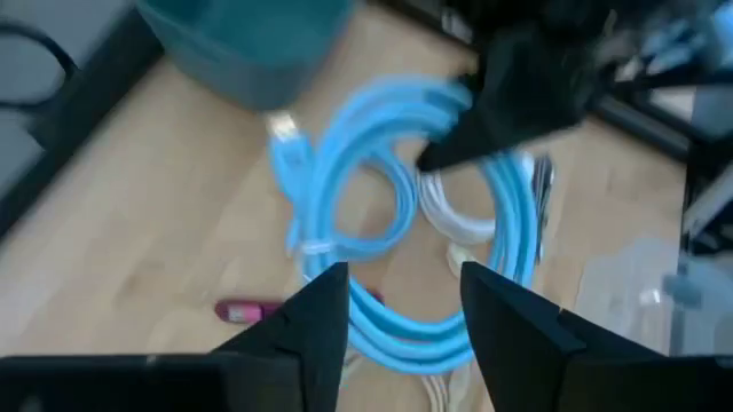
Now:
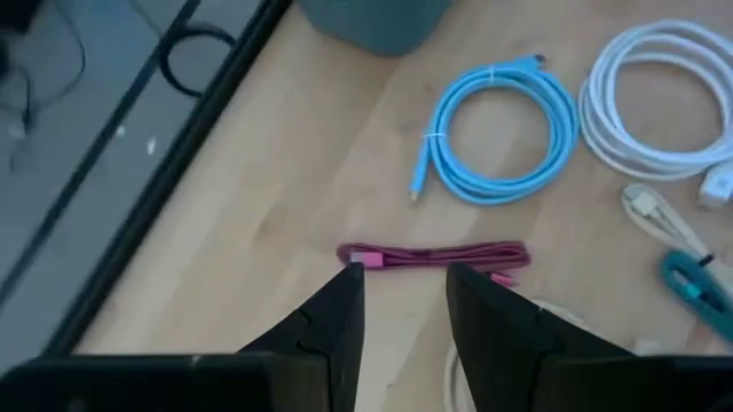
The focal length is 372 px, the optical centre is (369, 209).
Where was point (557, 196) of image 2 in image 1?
[402, 253]
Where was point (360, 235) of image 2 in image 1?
[237, 291]
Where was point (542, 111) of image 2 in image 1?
[391, 185]
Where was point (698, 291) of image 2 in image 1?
hidden
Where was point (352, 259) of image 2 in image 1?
[230, 314]
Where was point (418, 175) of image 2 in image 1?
[293, 233]
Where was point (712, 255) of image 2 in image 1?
hidden
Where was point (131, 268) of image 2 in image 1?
out of view
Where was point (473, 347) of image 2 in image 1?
on the gripper
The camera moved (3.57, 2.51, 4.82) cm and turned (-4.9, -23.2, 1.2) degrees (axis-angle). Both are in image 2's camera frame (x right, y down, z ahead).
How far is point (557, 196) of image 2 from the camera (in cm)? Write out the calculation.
Match in image 1: (402, 253)
Lens distortion: small
Corrected for the turn = (402, 253) rotated by (4.9, 23.2, -1.2) degrees = (569, 222)
Parallax in y = 222 - 196 = 26 px
Pixels from centre = 222 - 209 = 13 px
Depth = (focal length * move down - pixels from centre * move ahead) / parallax = (372 * 2.51 - 13 * 4.82) / 26 = (933.72 - 62.66) / 26 = 871.06 / 26 = 33.5 cm
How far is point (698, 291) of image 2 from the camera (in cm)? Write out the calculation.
Match in image 1: hidden, so can't triangulate
Depth ~ 28.5 cm
